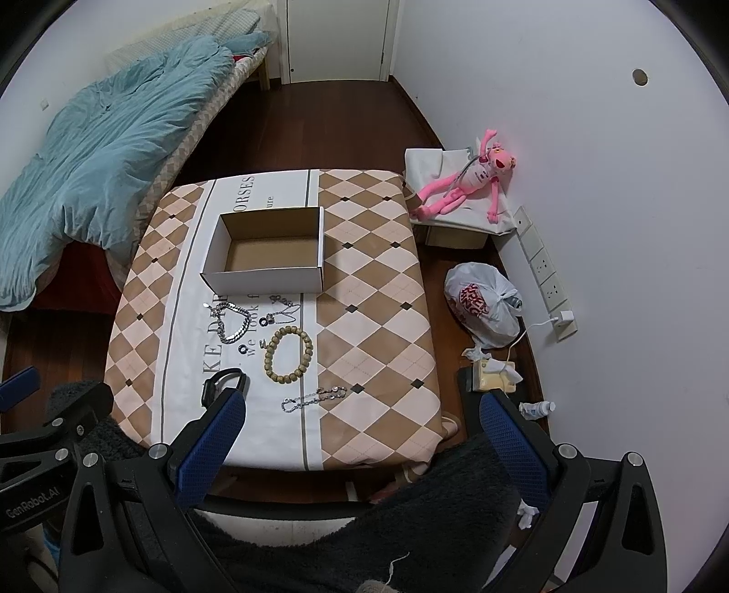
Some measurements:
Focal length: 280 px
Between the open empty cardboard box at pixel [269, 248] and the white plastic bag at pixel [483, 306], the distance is 58.3 cm.
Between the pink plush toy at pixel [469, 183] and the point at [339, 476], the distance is 101.7 cm.
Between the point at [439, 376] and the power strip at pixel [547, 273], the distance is 46.0 cm.
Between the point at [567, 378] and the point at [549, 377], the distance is 7.6 cm.
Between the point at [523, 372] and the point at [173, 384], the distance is 96.1 cm.
